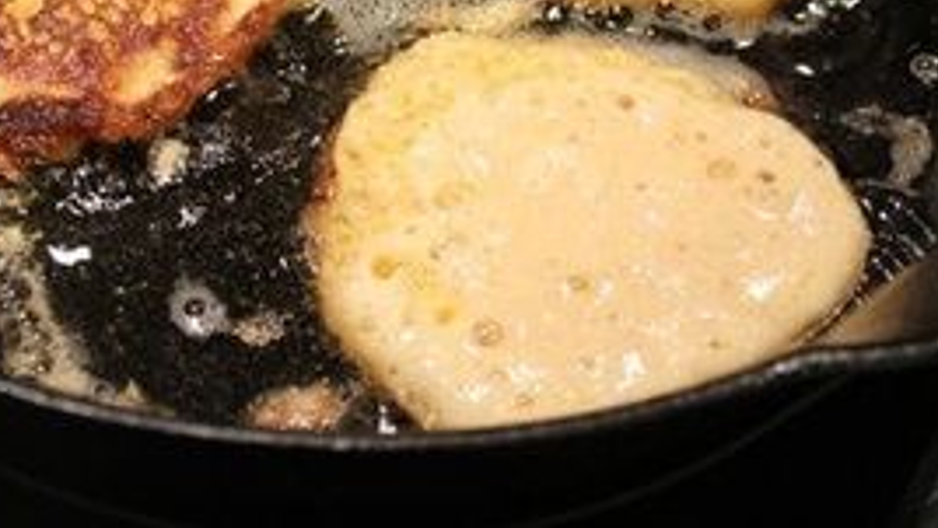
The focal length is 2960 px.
1. What's the depth of the pale uncooked batter cake @ (572,232) in this frame? Roughly is fine.
18 inches
2. please estimate depth for pixel (446,298)
Roughly is fine.
18 inches
3. What's the distance from my viewpoint to pixel (281,12)? Roughly is fine.
20 inches
4. the depth at pixel (425,99)? Roughly is fine.
19 inches
5. Range to pixel (687,92)? Roughly is fine.
19 inches
